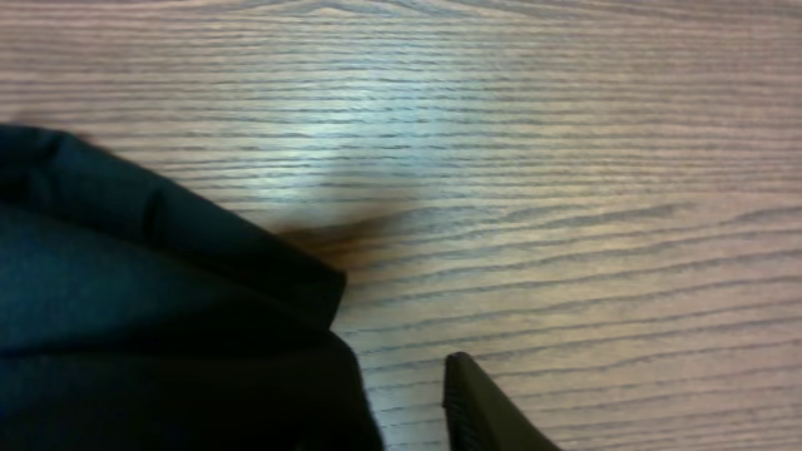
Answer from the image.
**Question:** Report the distance the black cloth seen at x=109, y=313 lies ahead of the fingertips along the gripper's heading. A rough figure will do.
**Answer:** 5cm

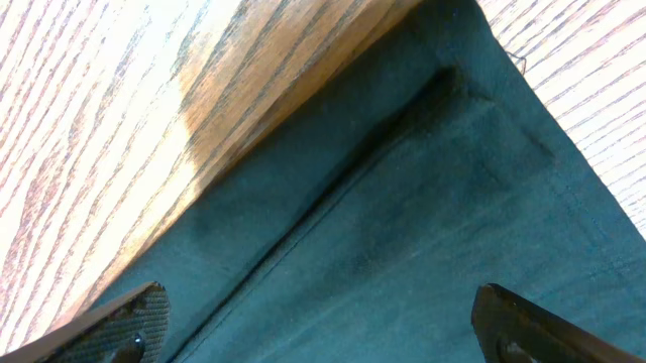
**Question:** Report the distance the garment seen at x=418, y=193 lies ahead of the fingertips along the gripper's heading. A rough figure will do.
**Answer:** 7cm

